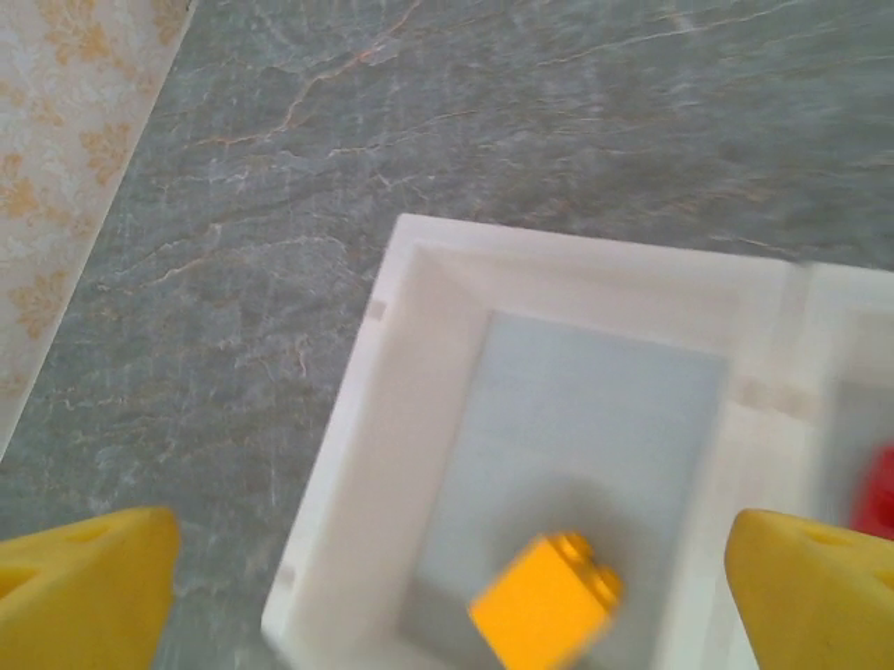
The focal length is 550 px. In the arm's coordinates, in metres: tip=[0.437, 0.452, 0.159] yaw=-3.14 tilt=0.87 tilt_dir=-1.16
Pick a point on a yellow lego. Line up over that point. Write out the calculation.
Yellow lego: pixel (548, 606)
Where the gripper would land: (603, 524)
Error right in the image ≈ -0.014 m
Error up in the image ≈ -0.025 m
Image right, in the arm's axes = (cos(yaw), sin(yaw)) = (cos(-3.14), sin(-3.14)) = (-1.000, -0.002)
Image up, in the arm's axes = (-sin(yaw), cos(yaw)) = (0.002, -1.000)
Move = error right × image right + error up × image up = -0.014 × (-1.000, -0.002) + (-0.025) × (0.002, -1.000) = (0.014, 0.025) m
Goal = tip + move = (0.437, 0.452) + (0.014, 0.025) = (0.451, 0.477) m
Distance to move = √(0.014² + 0.025²) = 0.029 m
Lined up already (within 0.02 m)? 0.029 ≥ 0.02, so no
